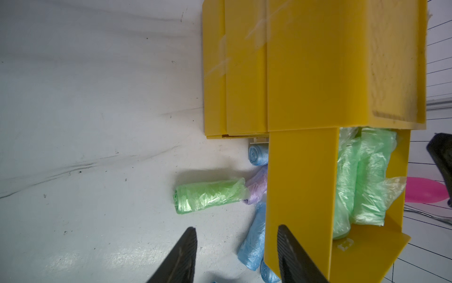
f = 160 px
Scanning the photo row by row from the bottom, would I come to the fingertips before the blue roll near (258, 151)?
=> Yes.
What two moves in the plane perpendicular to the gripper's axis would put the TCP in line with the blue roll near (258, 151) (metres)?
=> Shift 0.047 metres right and 0.062 metres down.
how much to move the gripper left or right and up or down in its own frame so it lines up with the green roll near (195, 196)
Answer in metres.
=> Move 0.055 metres left and 0.084 metres down.
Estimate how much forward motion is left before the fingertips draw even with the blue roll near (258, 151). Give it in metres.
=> Approx. 0.195 metres.
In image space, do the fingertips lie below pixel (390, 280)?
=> No.
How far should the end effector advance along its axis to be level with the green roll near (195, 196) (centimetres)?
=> The green roll near (195, 196): 11.2 centimetres.
